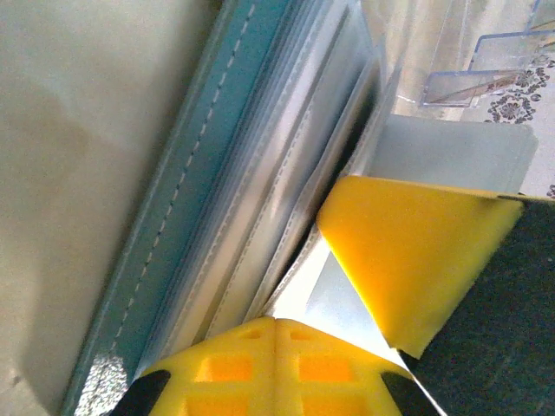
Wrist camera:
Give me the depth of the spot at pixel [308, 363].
roughly 71 mm
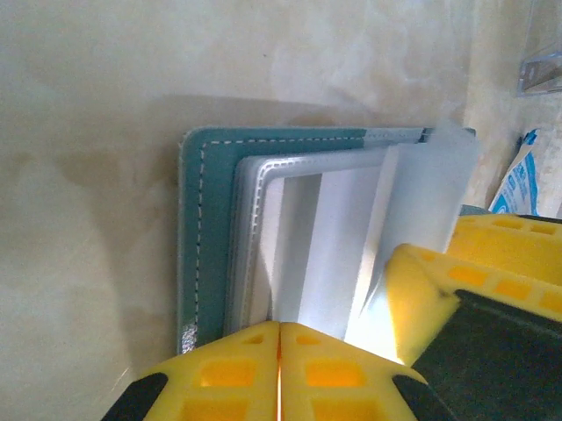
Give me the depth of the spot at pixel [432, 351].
roughly 101 mm
